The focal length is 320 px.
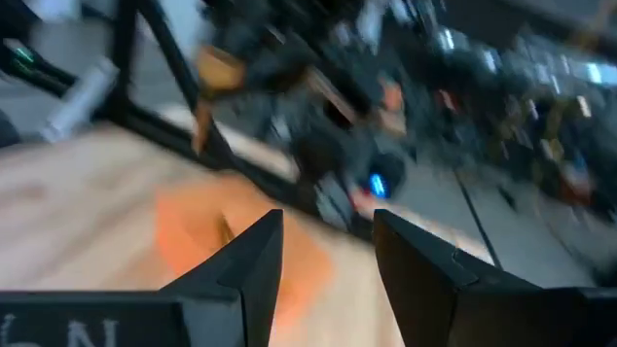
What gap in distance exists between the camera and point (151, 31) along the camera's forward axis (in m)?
0.49

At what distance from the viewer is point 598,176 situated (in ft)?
12.08

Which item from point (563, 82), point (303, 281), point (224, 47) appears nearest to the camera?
point (224, 47)

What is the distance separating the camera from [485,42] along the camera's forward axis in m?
3.44

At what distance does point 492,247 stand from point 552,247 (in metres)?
1.01

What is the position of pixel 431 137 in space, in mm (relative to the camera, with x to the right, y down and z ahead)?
(1462, -430, 3762)

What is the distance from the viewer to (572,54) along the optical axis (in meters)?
3.34

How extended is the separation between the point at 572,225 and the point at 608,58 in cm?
183.7

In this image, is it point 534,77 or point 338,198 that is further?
point 534,77

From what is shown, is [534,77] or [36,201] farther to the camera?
[534,77]

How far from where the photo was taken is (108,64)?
49.6 cm

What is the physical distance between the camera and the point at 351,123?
25.3 centimetres

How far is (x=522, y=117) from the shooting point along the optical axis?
140.28 inches

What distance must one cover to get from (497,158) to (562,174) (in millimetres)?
779

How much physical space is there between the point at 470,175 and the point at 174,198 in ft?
13.28

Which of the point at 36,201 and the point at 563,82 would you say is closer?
the point at 36,201

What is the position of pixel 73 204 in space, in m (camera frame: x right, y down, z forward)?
(-0.282, 0.037, 0.373)

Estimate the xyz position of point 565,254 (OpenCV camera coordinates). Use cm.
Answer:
(259.2, 81.3, 318.0)

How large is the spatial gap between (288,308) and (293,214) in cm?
21.0

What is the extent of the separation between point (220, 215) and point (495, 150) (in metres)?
4.03

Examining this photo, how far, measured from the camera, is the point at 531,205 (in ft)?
12.37

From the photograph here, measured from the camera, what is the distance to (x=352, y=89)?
233mm

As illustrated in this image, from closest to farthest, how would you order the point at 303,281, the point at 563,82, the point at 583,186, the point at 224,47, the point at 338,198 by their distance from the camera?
1. the point at 224,47
2. the point at 303,281
3. the point at 338,198
4. the point at 563,82
5. the point at 583,186
